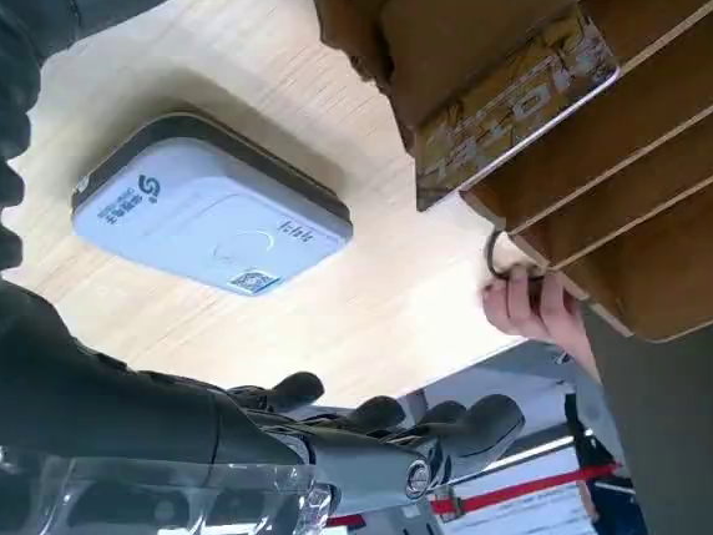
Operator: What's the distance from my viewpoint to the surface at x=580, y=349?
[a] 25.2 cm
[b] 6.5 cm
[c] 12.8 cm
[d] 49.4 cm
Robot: d
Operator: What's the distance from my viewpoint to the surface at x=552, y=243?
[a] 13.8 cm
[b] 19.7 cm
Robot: b
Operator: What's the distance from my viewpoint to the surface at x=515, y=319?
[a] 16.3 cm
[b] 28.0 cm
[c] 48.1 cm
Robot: c
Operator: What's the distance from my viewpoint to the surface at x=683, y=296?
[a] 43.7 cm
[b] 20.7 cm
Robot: b
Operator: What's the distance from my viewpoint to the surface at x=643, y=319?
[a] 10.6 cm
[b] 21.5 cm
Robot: b
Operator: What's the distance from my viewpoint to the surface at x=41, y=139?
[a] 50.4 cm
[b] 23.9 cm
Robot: b
